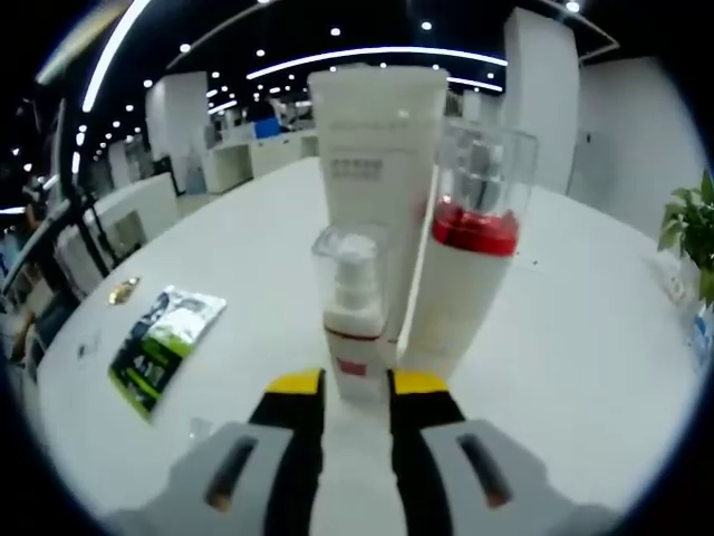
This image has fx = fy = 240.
i need the depth for pixel (462, 223)
(Unit: inches) Number only.
Answer:
3.2
If I drew a straight line from pixel (462, 223) to pixel (463, 327), how long would it be (inches)? Number only.
Answer:
2.0
Which one's further back, pixel (443, 89) or pixel (430, 332)?
Answer:
pixel (430, 332)
Give the depth of pixel (512, 115) relative to the camera. (Unit: inches) Number only.
Answer:
65.6
Tell me: pixel (395, 123) or pixel (463, 327), which is nearer the camera?
Answer:
pixel (395, 123)
how far away is pixel (388, 210) from the camera in this shot
(Unit: inches) Number only.
Answer:
3.9
Tell me the distance between pixel (512, 115) and pixel (443, 89). (Unit: inches) Number only.
Answer:
107.1
Between pixel (395, 123) and pixel (430, 332), how far is it (inches)? Number only.
Answer:
3.9
